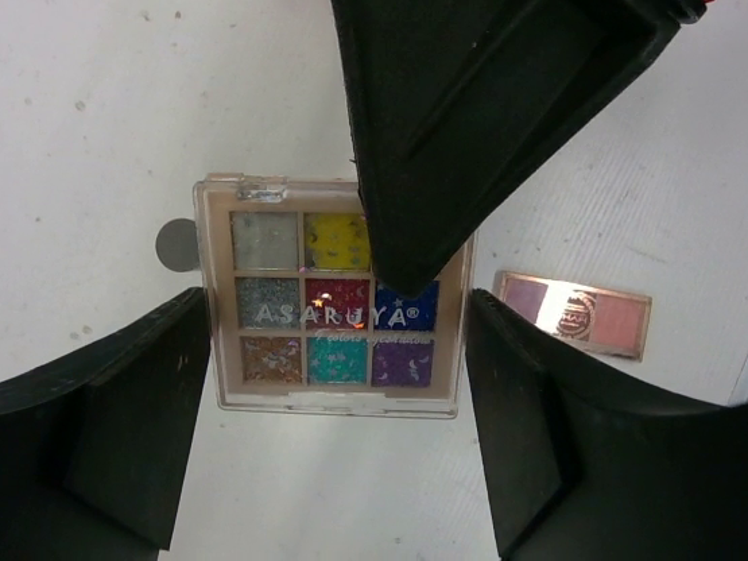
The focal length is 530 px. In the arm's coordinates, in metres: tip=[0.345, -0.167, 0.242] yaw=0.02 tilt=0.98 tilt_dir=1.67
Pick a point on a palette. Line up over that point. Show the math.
Palette: at (313, 337)
Going straight down, the gripper lands at: (335, 302)
Offset right in the image ≈ -0.007 m
Offset up in the image ≈ -0.010 m
Image right, in the arm's axes = (cos(yaw), sin(yaw)) = (cos(0.02), sin(0.02)) = (1.000, 0.020)
Image up, in the arm's axes = (-sin(yaw), cos(yaw)) = (-0.020, 1.000)
Move = offset right * image right + offset up * image up = -0.007 * (1.000, 0.020) + (-0.010) * (-0.020, 1.000) = (-0.007, -0.010) m
Goal = tip + move = (0.345, -0.167) + (-0.007, -0.010) = (0.338, -0.177) m
Distance to move = sqrt((-0.007)^2 + (-0.010)^2) = 0.012 m
Lined up before moving (within 0.02 m)? 0.012 < 0.02, so yes
